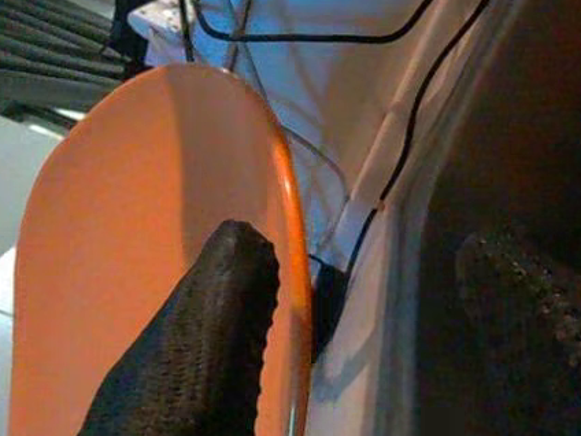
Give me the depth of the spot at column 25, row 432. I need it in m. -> 0.270 m
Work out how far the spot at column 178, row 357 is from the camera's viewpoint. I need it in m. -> 0.069 m
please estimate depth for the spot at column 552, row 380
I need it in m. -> 0.068 m
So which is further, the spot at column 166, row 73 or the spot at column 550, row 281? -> the spot at column 166, row 73
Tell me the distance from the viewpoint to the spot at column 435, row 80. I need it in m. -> 0.499 m
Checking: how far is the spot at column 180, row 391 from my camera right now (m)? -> 0.065 m
